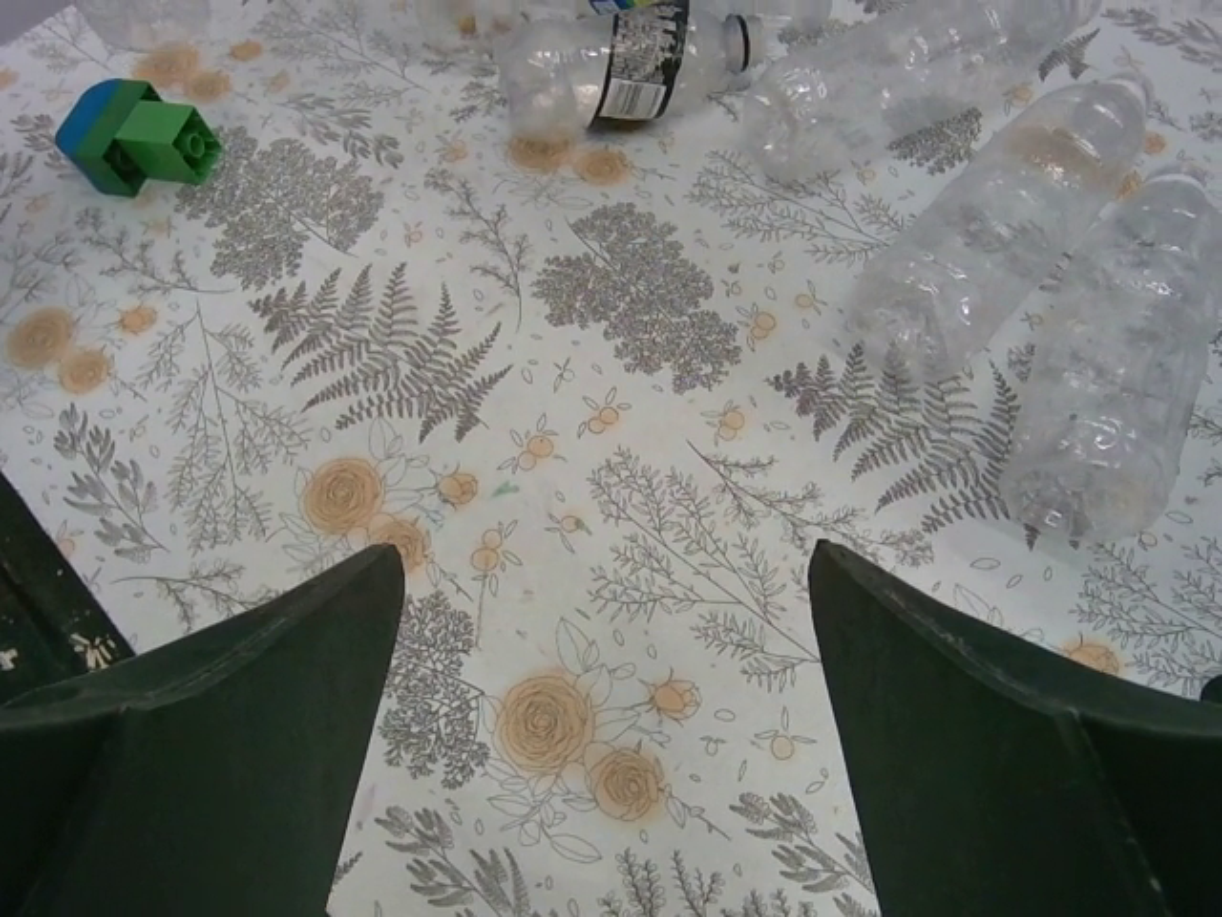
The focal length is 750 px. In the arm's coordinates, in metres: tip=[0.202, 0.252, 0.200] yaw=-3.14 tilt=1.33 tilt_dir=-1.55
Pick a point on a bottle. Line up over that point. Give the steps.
Bottle: pixel (930, 300)
Going straight down, the gripper lands at: (645, 706)
Error right in the image ≈ 0.128 m
Error up in the image ≈ 0.160 m
Image right, in the arm's axes = (cos(yaw), sin(yaw)) = (cos(-3.14), sin(-3.14)) = (-1.000, -0.002)
Image up, in the arm's axes = (-sin(yaw), cos(yaw)) = (0.002, -1.000)
Move = error right * image right + error up * image up = 0.128 * (-1.000, -0.002) + 0.160 * (0.002, -1.000) = (-0.128, -0.160) m
New position = tip + move = (0.202, 0.252) + (-0.128, -0.160) = (0.074, 0.092) m
Length of the move = sqrt((-0.128)^2 + (-0.160)^2) = 0.205 m
Lined up before the move (within 0.02 m)? 0.205 >= 0.02, so no
